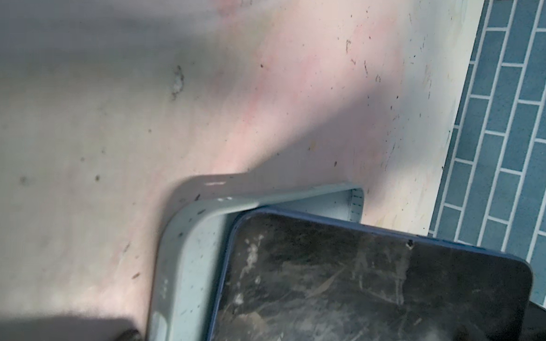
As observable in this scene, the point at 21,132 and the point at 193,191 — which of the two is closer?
the point at 21,132

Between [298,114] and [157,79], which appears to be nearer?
[157,79]

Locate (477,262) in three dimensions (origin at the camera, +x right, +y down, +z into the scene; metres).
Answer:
(0.083, 0.035, 0.122)

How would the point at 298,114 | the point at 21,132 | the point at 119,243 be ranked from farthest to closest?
the point at 298,114 > the point at 119,243 > the point at 21,132

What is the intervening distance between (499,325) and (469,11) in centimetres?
46.4

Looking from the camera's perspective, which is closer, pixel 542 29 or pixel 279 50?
pixel 279 50

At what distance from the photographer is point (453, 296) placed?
0.12 meters

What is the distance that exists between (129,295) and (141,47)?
0.214 feet

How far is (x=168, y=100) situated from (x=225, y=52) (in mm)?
25

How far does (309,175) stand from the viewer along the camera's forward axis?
0.16m

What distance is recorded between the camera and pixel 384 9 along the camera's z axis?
19.3 cm

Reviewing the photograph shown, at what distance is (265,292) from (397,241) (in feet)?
0.18

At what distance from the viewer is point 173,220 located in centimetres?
10.1

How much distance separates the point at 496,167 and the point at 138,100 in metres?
0.69

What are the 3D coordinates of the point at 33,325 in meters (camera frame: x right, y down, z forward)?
(-0.055, 0.033, 0.077)

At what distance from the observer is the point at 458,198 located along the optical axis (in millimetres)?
626

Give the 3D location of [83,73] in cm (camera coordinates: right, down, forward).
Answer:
(-4.2, -2.0, 7.2)

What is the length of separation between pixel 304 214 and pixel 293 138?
0.04m

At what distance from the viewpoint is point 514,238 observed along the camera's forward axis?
1.864 ft

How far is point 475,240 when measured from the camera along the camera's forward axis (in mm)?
609

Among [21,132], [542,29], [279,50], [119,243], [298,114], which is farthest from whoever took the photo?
[542,29]

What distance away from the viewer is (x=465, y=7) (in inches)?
16.05

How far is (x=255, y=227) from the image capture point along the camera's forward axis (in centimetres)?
11.3
